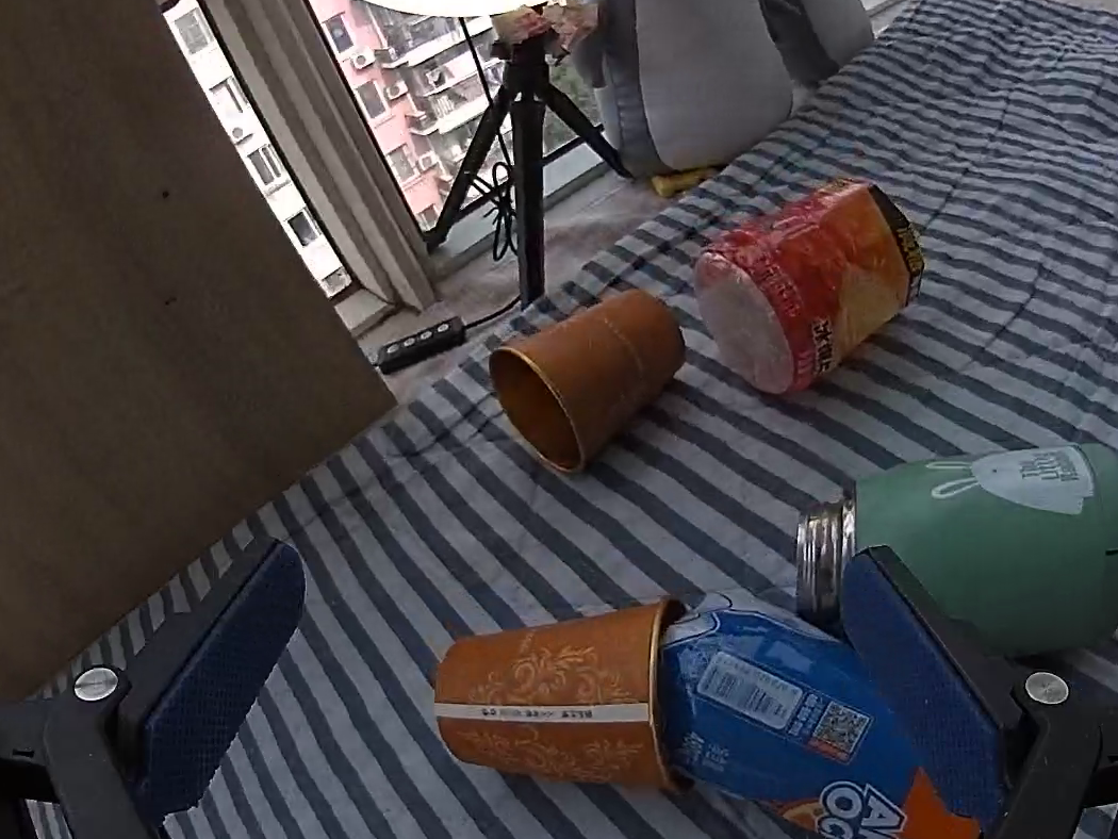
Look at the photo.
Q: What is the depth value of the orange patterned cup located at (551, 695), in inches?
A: 7.4 inches
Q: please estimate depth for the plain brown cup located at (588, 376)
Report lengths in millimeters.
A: 304 millimeters
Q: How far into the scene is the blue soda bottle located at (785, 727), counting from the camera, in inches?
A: 6.2 inches
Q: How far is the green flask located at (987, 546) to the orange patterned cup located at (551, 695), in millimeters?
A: 146 millimeters
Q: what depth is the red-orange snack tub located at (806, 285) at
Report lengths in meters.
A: 0.279 meters
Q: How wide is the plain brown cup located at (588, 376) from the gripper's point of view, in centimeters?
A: 6.1 centimeters
